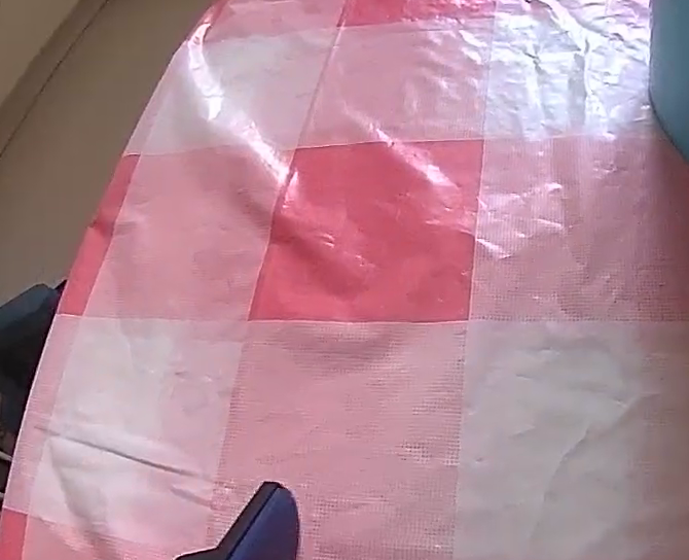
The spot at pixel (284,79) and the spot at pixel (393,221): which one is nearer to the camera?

The spot at pixel (393,221)

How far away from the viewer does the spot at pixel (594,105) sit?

Approx. 16.1 centimetres

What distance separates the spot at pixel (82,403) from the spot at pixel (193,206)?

Approx. 6.3 centimetres

